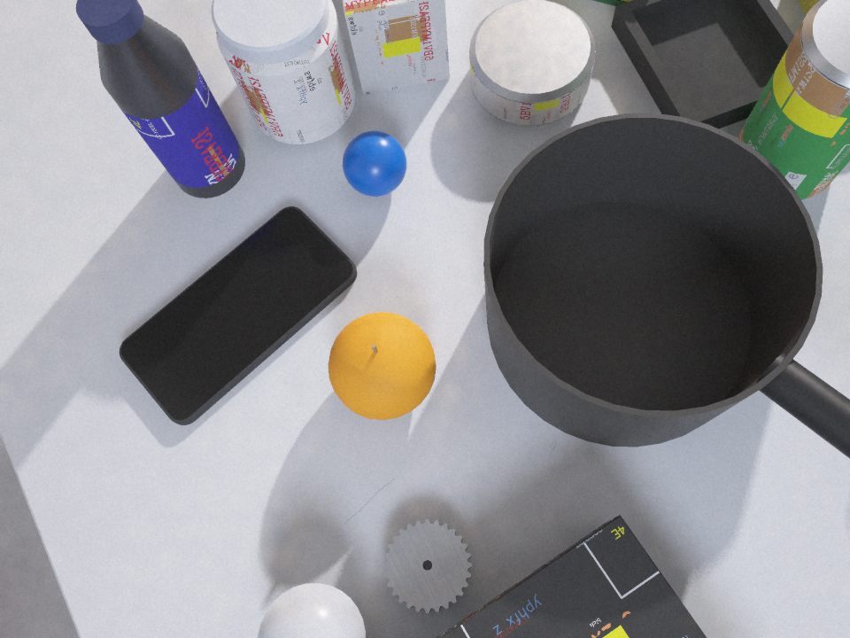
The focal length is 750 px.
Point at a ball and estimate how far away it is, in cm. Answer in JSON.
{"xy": [374, 163], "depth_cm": 48.0}
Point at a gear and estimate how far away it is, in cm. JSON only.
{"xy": [413, 571], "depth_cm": 41.9}
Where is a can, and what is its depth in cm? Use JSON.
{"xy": [531, 62], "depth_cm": 50.3}
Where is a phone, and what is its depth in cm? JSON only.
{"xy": [236, 315], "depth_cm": 48.5}
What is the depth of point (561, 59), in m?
0.502
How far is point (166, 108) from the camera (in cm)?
43.2
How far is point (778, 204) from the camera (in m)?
0.405
